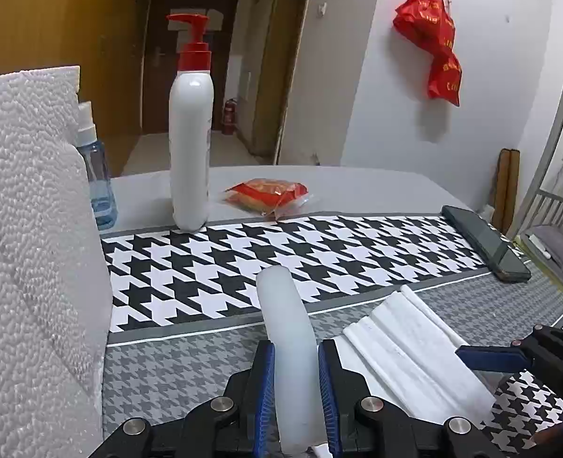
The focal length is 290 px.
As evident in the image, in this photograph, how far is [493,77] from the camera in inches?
50.00

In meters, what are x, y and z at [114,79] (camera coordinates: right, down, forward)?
(-1.257, -1.184, 1.733)

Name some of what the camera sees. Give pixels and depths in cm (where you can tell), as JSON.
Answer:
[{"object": "pale translucent soft cylinder", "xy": [291, 351], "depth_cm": 11.9}, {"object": "embossed paper-towel pack", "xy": [1, 275]}]

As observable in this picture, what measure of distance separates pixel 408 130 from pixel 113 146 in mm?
2026

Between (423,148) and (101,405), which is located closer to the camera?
(101,405)

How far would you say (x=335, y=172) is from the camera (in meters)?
0.459

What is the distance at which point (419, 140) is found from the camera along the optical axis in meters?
1.403

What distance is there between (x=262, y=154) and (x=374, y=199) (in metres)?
2.551

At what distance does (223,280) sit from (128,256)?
3.63 inches

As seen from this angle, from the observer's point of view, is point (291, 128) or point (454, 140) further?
point (291, 128)

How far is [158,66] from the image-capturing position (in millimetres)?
2913

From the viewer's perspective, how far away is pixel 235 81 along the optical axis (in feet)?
10.978

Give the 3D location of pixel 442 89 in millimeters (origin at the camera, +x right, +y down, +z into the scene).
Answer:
(771, -730, 1166)

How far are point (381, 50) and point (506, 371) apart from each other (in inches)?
52.75

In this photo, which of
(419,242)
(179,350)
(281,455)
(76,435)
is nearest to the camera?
(76,435)

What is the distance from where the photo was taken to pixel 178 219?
26.0 centimetres

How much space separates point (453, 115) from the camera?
1.366m

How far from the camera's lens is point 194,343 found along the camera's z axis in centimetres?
16.6
